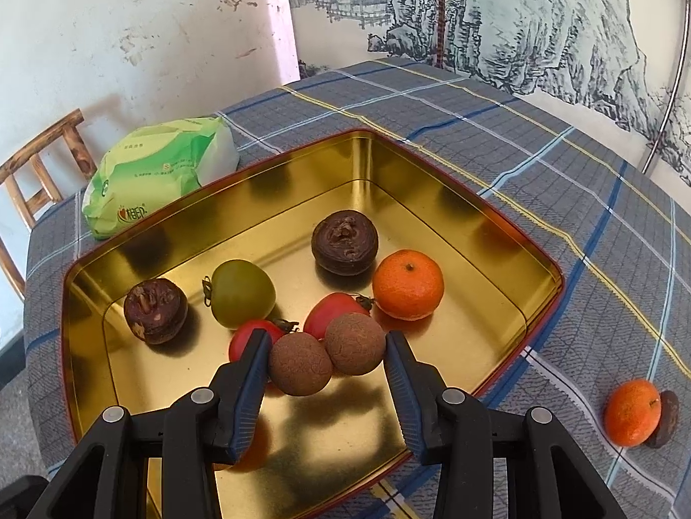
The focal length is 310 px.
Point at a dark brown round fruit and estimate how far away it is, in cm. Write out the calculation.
Position in the image: (345, 238)
Opposite edges: (311, 242), (377, 242)
Size in pixels = 377 - 311 = 66 px
Physical size ≈ 3.9 cm
Distance = focal length × physical size / size in pixels = 310 × 3.9 / 66 = 18.3 cm
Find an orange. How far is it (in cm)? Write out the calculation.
Position in the image: (406, 283)
Opposite edges: (376, 269), (440, 301)
Size in pixels = √((440 - 376)² + (301 - 269)²) = 72 px
Physical size ≈ 3.7 cm
Distance = focal length × physical size / size in pixels = 310 × 3.7 / 72 = 15.9 cm
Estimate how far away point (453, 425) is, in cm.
6.9
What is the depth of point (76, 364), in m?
0.118
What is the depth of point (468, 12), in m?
0.418
